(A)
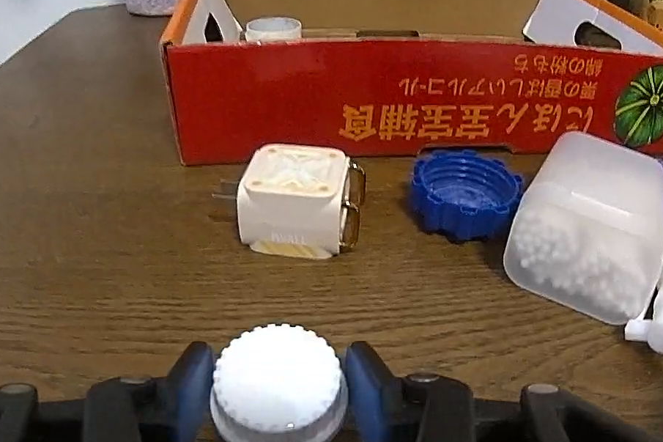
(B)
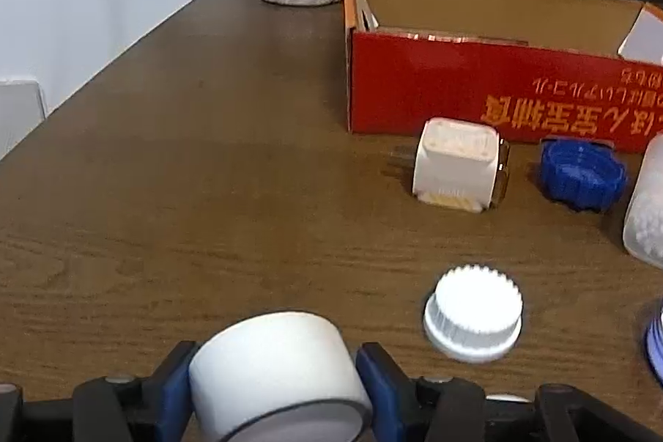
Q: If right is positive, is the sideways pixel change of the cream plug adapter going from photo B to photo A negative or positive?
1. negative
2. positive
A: 1
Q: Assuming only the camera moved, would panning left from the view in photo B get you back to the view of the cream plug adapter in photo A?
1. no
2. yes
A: 1
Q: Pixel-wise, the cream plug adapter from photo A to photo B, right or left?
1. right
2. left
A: 1
